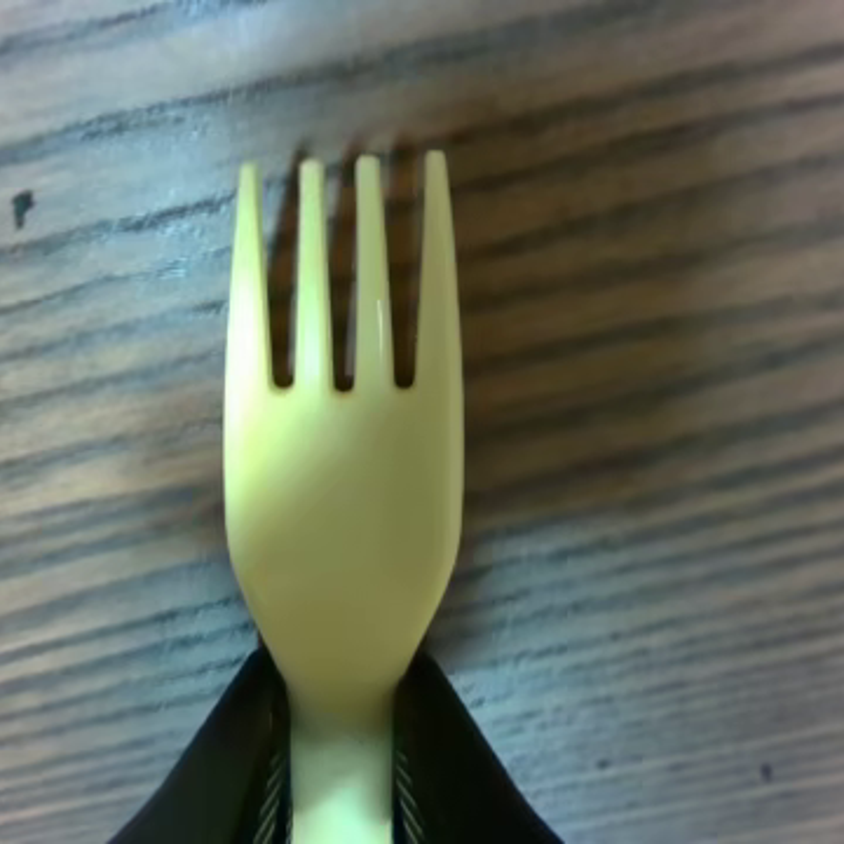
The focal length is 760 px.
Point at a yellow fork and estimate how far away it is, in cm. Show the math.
Pixel: (338, 458)
Edge pixels: (227, 502), (461, 496)
Apparent size = √((461 - 227)² + (502 - 496)²) = 234 px
Physical size ≈ 2.5 cm
Depth = focal length · physical size / apparent size = 760 · 2.5 / 234 = 8.1 cm
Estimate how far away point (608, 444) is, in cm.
8.4
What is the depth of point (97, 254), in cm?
7.9
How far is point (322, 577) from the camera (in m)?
0.082
